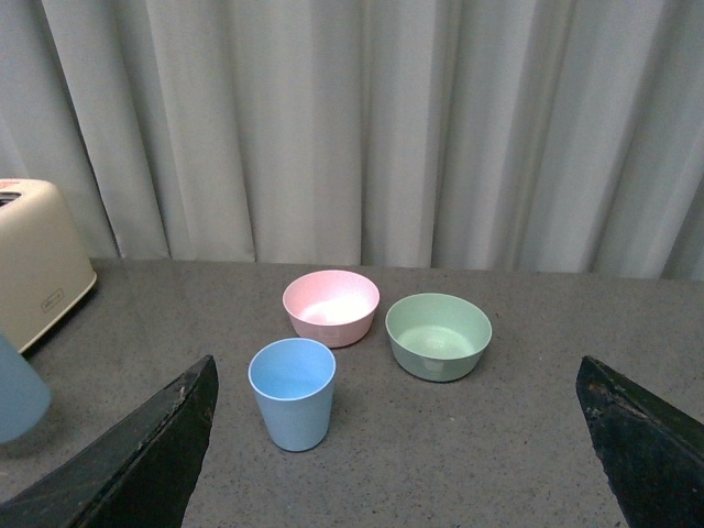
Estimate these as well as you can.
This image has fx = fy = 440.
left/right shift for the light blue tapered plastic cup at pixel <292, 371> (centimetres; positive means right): -6.8
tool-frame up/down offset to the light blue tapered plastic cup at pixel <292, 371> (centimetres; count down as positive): 23.1
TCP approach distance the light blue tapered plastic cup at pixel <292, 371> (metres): 0.244
